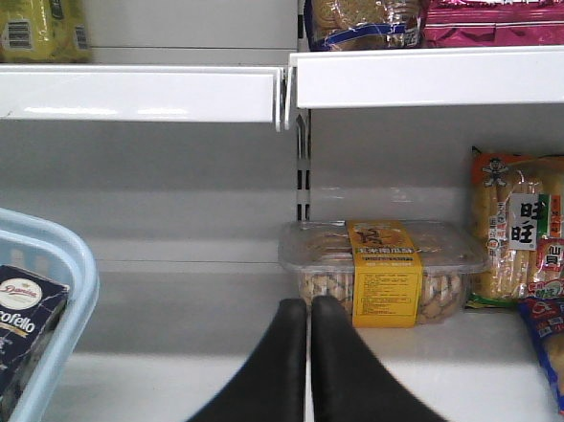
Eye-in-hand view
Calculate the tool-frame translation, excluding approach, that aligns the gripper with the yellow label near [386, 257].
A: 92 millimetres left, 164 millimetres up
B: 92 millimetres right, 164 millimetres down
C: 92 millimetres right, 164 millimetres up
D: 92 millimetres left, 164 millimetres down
B
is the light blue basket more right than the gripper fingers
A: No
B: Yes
A
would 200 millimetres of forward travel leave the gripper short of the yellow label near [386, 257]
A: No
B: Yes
B
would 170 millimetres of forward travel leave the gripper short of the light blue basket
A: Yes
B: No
A
